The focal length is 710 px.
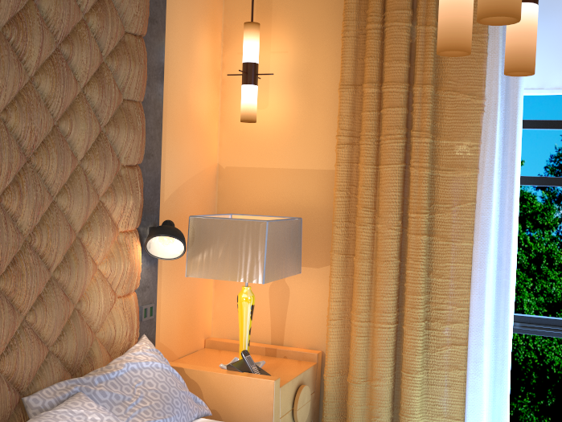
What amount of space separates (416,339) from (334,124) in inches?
48.7

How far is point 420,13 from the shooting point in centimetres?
352

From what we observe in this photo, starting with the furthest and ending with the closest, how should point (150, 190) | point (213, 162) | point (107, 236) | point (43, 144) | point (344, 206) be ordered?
1. point (213, 162)
2. point (344, 206)
3. point (150, 190)
4. point (107, 236)
5. point (43, 144)

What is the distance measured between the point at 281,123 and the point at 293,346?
126 cm

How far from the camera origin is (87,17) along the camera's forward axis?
9.53 feet

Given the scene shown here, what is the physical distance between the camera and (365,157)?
11.9 feet

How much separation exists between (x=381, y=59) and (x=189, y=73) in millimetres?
1021

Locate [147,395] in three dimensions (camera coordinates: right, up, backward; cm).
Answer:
(-55, -76, -295)

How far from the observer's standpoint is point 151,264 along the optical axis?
137 inches

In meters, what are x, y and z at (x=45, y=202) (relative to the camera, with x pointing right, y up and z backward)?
(-0.88, 0.03, -2.69)

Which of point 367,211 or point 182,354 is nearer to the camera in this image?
point 367,211

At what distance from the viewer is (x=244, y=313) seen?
3.59 metres

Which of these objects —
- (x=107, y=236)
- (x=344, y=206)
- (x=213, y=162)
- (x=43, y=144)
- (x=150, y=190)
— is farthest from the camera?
(x=213, y=162)

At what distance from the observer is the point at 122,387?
9.56 ft

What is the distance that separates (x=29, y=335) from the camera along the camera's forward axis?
266 cm

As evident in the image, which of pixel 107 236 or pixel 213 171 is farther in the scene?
pixel 213 171

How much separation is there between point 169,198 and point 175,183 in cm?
10

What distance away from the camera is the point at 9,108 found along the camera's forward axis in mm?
2532

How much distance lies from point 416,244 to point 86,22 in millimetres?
1844

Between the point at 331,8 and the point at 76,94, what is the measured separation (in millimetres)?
1641

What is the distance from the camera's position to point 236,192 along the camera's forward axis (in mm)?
4139

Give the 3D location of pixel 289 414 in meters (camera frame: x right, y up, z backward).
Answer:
(0.04, -1.00, -3.51)

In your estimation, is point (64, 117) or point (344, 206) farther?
point (344, 206)
